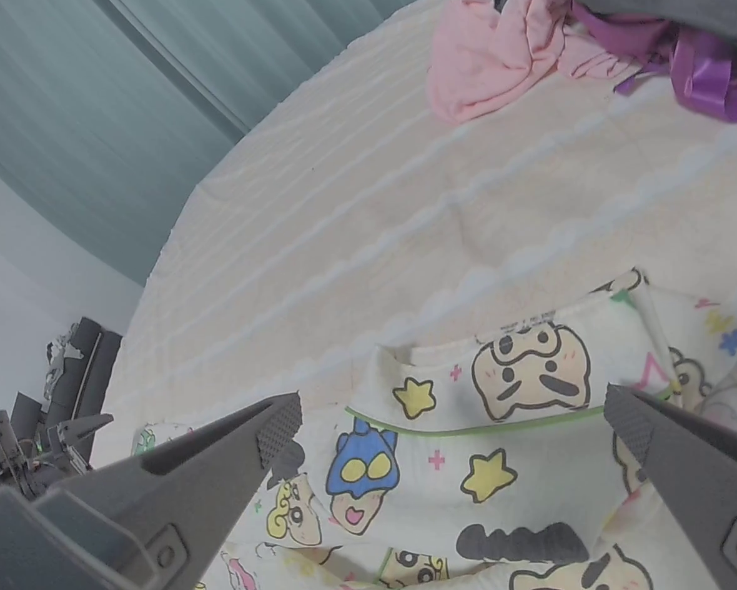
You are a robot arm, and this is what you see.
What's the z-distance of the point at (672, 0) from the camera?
7.3 centimetres
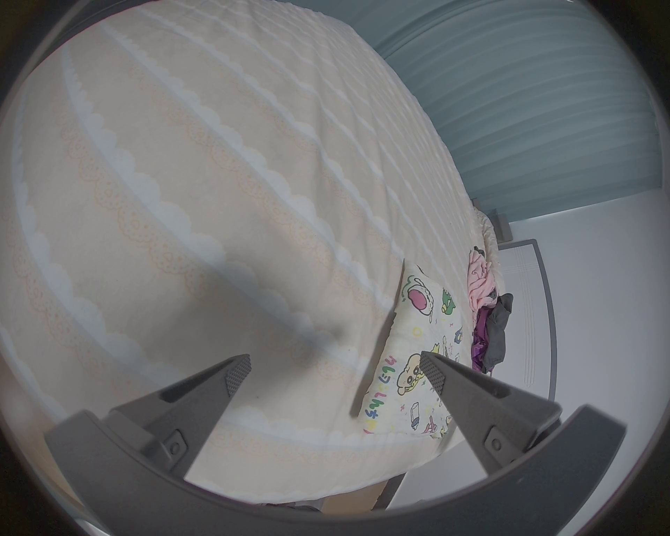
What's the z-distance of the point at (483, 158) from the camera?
96.3 centimetres
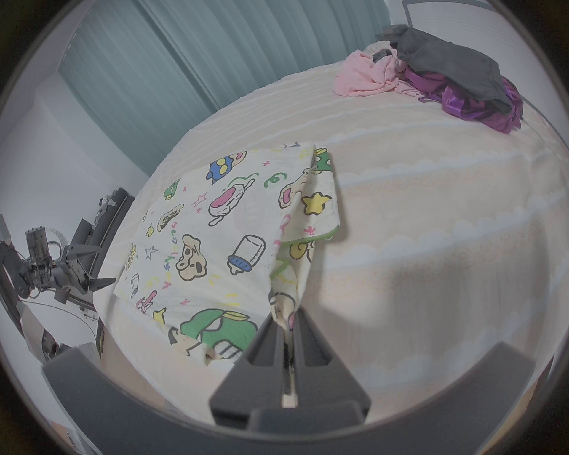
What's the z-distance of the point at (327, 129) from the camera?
19.5 centimetres
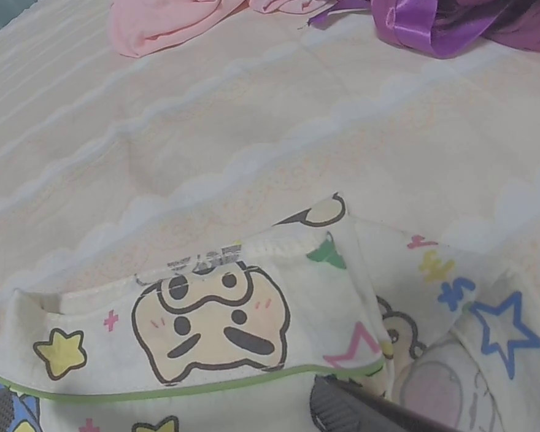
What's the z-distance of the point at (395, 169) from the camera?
13.6 centimetres
